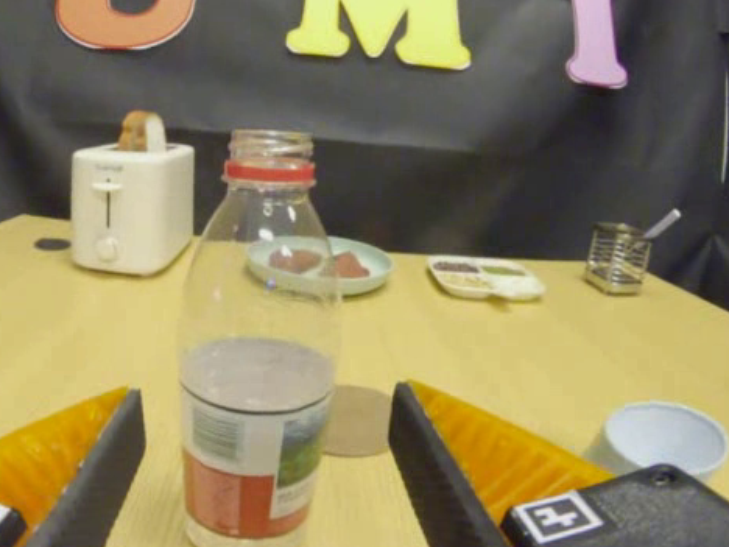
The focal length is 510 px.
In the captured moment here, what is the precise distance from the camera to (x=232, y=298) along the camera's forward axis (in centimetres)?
17.0

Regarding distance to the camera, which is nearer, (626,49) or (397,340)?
(397,340)

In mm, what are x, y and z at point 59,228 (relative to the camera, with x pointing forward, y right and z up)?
(703, -478, 71)

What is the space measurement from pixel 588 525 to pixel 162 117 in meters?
0.886

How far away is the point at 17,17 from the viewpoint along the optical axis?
0.655m

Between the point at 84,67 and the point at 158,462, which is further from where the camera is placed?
the point at 84,67

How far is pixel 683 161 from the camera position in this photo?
1070mm

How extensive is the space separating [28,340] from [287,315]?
1.094ft

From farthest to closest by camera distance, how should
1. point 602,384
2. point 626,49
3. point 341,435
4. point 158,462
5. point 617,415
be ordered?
point 626,49, point 602,384, point 341,435, point 158,462, point 617,415

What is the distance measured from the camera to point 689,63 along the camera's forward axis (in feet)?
3.327

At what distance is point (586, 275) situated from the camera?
80.0 cm

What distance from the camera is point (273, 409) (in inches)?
6.88

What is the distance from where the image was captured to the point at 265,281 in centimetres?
17.0

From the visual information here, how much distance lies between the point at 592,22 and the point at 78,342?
116.1 centimetres

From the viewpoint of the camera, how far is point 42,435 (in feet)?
0.346

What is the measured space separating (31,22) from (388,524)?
1.002 metres

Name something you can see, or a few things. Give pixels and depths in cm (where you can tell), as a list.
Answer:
- white cup [659,438]: 21.6 cm
- white toaster [131,208]: 54.8 cm
- round brown coaster [362,419]: 36.0 cm
- small tray [485,278]: 72.8 cm
- bottle [259,356]: 17.1 cm
- wire holder [617,256]

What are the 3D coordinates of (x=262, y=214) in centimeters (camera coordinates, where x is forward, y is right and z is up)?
(17.3, -3.5, 2.3)
